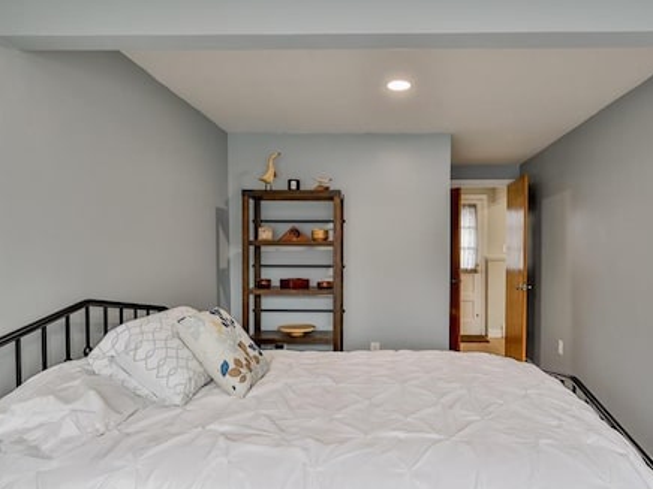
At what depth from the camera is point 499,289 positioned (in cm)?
694

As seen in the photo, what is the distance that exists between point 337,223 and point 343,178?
56 centimetres

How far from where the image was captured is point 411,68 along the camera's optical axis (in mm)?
2633

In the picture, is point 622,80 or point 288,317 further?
point 288,317

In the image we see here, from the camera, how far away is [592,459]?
4.19 feet

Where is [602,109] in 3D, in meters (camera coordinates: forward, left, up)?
(3.22, -2.04, 0.99)

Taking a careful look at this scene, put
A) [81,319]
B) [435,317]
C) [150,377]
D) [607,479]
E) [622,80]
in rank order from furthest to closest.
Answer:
[435,317], [622,80], [81,319], [150,377], [607,479]

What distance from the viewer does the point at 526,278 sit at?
14.6ft

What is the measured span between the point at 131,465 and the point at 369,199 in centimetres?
308

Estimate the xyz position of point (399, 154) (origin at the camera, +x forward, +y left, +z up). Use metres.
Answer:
(4.08, -0.66, 0.80)

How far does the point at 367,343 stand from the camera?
410cm

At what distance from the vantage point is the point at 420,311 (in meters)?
4.05

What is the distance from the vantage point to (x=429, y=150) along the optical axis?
4044mm

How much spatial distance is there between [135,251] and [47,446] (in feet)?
4.50

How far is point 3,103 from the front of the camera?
1870 mm

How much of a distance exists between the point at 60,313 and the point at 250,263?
222cm

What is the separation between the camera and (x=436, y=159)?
403 cm

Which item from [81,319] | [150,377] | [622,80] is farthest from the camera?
[622,80]

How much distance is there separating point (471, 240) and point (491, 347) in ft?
5.65

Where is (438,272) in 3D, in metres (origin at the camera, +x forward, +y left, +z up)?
(4.04, -1.02, -0.26)

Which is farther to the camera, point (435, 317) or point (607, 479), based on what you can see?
point (435, 317)

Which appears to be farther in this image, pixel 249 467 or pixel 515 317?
pixel 515 317

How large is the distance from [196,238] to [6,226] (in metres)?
1.71
